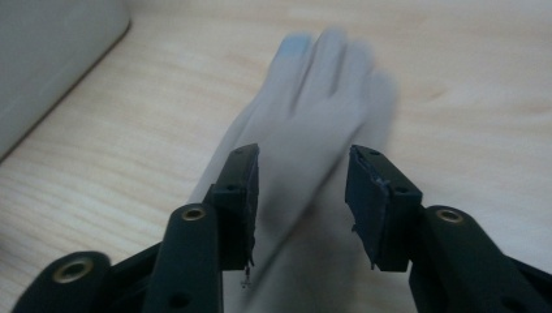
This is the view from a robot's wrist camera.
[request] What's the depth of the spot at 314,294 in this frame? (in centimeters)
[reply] 11.0 cm
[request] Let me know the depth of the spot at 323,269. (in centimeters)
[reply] 11.9 cm
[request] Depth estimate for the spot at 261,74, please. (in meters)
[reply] 0.186 m
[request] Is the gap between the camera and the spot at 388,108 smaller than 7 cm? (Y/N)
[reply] N
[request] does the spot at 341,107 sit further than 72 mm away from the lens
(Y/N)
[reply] Y
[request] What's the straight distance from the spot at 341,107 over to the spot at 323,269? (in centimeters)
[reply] 7.3 cm
